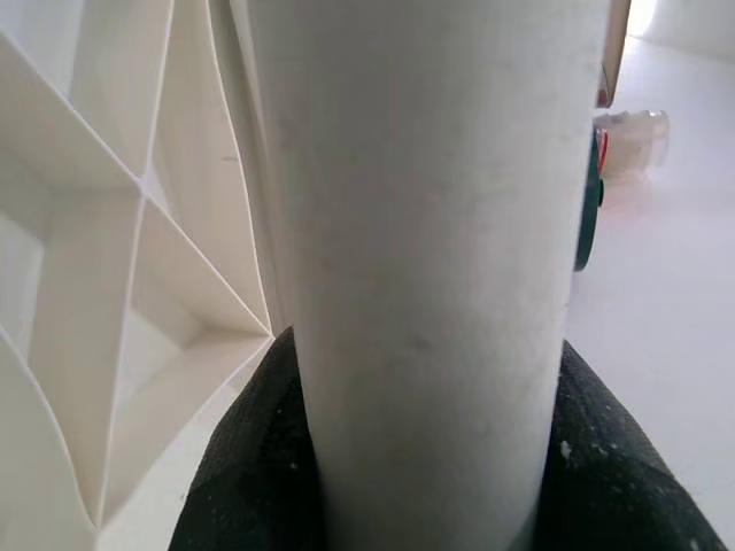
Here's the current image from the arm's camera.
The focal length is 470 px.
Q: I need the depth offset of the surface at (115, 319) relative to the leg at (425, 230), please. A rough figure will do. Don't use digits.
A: nine centimetres
